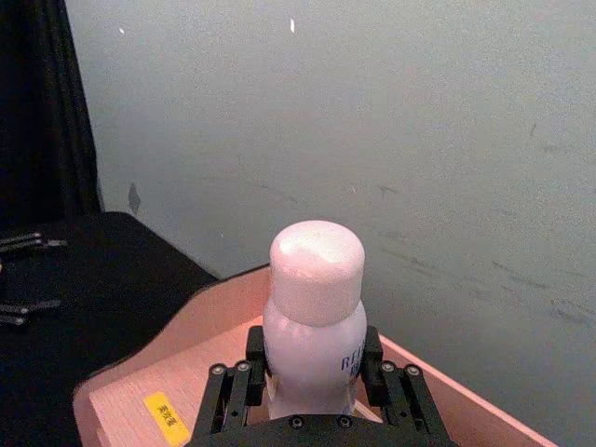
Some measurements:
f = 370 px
Along the optical axis, what's the offset from the bottle @ [315, 280] to the spot at pixel [467, 400]? Reply in plain English.
Answer:
Seen from the camera, the spot at pixel [467, 400] lies further off than the bottle @ [315, 280] by about 10.8cm.
At what distance from the camera does the spot at pixel [223, 378] appear? Reply in plain English.
Answer:
The z-distance from the camera to the spot at pixel [223, 378] is 13.4cm.
If you measured from the camera, how much farther would the spot at pixel [21, 384] be than the spot at pixel [531, 75]? Reply in plain English.
Answer:
The spot at pixel [21, 384] sits deeper in the scene than the spot at pixel [531, 75], by 14.4cm.
Are the camera and the spot at pixel [475, 197] separated by more than 12cm? (yes/no)
Answer:
yes
Let me know the depth of the spot at pixel [502, 239]. Reply in plain English.
Answer:
Relative to the camera, the spot at pixel [502, 239] sits at a depth of 27.7cm.
the depth at the spot at pixel [482, 301]? Reply in plain English.
Answer:
The photo places the spot at pixel [482, 301] at a depth of 30.0cm.
The spot at pixel [467, 400] from the bottle @ [315, 280], distance? Reply in plain English.
Answer:
The vector from the spot at pixel [467, 400] to the bottle @ [315, 280] has a length of 17.4cm.
